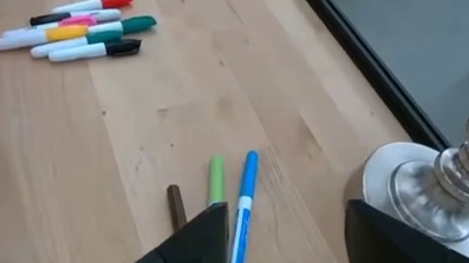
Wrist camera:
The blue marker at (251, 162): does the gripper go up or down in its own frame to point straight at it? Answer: Down.
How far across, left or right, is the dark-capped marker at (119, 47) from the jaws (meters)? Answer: Left: 0.137 m.
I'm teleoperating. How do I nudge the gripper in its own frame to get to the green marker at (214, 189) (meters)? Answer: Left: 0.038 m, down: 0.083 m and forward: 0.183 m.
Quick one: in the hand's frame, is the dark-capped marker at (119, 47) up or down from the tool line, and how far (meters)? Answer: Up: 0.019 m.
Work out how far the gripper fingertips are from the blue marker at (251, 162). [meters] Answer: 0.222 m.
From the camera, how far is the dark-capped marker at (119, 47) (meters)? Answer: 0.375 m.
